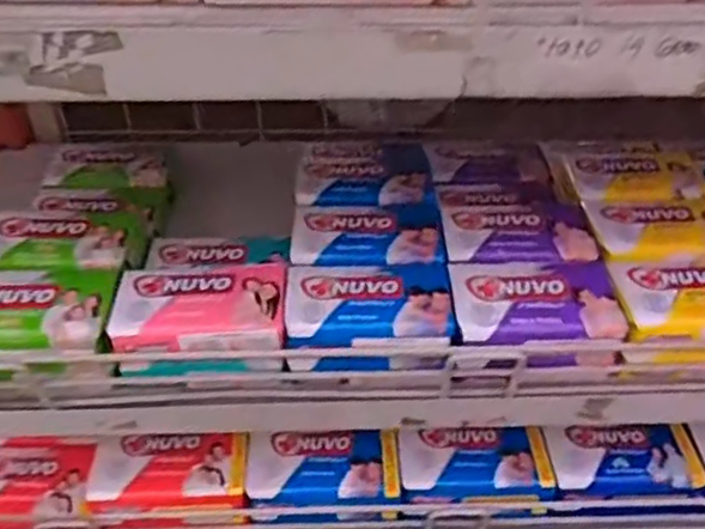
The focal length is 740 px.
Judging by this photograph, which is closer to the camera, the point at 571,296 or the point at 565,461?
the point at 571,296

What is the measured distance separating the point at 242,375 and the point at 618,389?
7.73 inches

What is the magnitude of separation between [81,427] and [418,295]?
0.631ft

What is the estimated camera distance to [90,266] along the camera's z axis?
38.6 centimetres

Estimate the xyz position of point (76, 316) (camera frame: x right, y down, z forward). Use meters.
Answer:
(-0.132, 0.025, 0.356)

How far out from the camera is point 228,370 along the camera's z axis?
1.225 ft

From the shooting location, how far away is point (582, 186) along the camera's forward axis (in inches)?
17.37

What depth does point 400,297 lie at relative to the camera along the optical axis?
36.9cm

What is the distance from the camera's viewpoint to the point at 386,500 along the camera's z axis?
1.482ft

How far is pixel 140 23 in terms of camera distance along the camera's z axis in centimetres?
25.4

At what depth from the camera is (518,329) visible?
0.358m

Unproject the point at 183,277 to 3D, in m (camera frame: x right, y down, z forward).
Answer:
(-0.086, 0.006, 0.380)

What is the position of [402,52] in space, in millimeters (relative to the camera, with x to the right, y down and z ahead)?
(18, -74, 260)

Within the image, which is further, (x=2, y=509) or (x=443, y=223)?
(x=2, y=509)

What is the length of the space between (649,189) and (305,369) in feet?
0.755

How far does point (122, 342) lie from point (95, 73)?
0.460 feet

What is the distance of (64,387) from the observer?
0.376 m

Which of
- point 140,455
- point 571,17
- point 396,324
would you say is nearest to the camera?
point 571,17

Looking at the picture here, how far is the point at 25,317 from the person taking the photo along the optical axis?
0.354 metres

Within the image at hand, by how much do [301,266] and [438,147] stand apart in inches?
7.12

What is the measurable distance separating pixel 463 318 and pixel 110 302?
0.174 meters

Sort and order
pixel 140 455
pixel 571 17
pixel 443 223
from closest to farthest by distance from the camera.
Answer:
pixel 571 17
pixel 443 223
pixel 140 455
